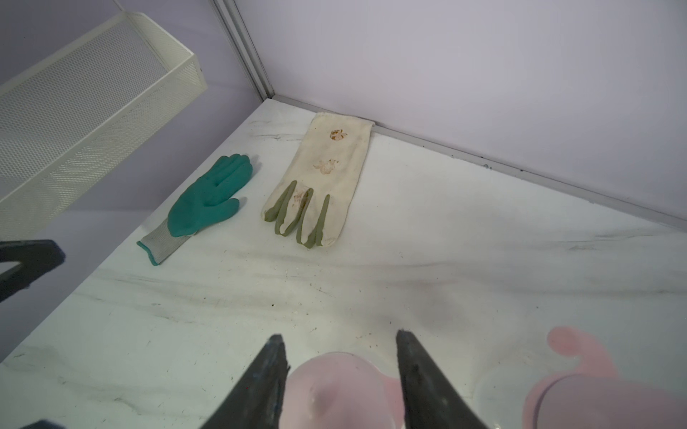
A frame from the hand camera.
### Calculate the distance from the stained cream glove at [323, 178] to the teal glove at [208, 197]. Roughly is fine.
Looks like 8 inches.

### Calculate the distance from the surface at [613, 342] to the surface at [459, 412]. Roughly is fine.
Looks like 12 inches.

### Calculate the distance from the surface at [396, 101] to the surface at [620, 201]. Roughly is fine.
Looks like 13 inches.

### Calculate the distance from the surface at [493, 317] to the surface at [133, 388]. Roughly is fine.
Looks like 18 inches.

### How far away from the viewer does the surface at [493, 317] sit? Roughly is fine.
Close to 10 inches.

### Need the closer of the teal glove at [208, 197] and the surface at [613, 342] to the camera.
I'd say the surface at [613, 342].

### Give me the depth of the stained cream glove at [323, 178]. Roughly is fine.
That's 16 inches.

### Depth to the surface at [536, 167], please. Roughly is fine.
Depth: 14 inches.

